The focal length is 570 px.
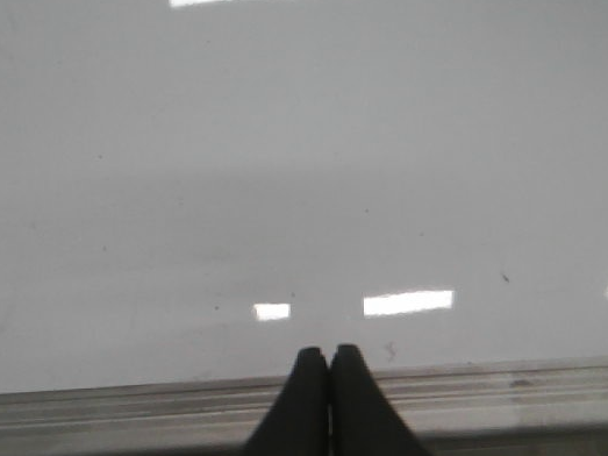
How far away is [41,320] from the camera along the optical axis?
174mm

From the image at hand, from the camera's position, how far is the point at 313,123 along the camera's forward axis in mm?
175

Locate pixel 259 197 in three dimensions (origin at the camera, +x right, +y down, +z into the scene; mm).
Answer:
(-13, -9, 174)

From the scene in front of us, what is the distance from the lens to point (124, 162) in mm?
175

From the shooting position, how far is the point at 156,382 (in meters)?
0.171

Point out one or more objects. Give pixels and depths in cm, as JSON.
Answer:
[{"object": "rail", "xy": [556, 390], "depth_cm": 16.9}]

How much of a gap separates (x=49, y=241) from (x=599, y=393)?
0.171 m

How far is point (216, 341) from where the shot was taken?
17.3 centimetres

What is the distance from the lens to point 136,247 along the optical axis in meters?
0.174

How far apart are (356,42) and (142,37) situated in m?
0.065

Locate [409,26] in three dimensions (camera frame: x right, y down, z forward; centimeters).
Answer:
(3.3, -6.2, 17.5)

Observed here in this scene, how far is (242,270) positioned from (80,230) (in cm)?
5.0

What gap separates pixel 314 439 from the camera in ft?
0.260

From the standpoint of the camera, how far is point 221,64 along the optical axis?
6.94 inches

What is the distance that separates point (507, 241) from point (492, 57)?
0.186ft
